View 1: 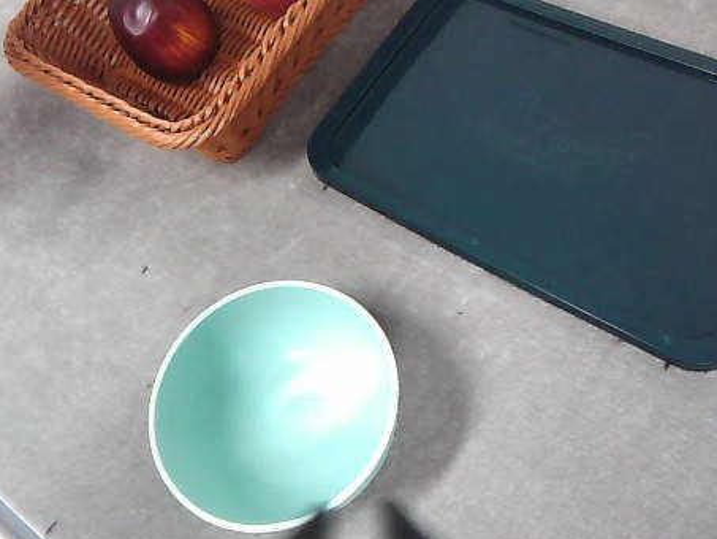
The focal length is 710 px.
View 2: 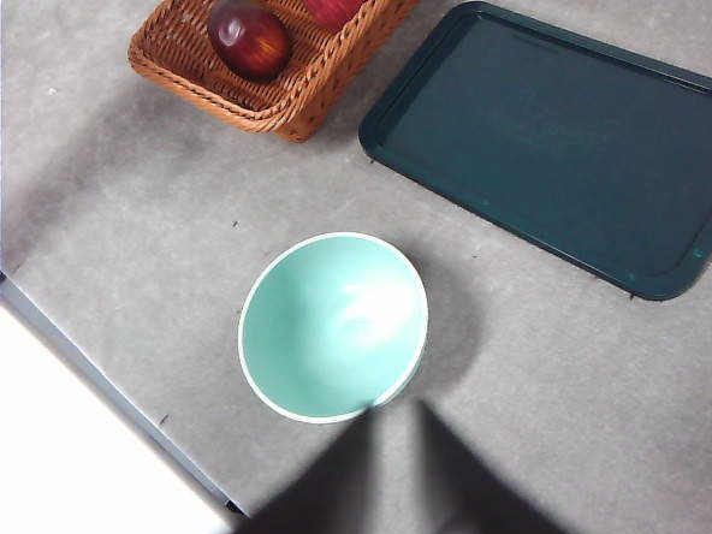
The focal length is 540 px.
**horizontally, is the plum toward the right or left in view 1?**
Left

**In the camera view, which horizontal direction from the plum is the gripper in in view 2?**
Right

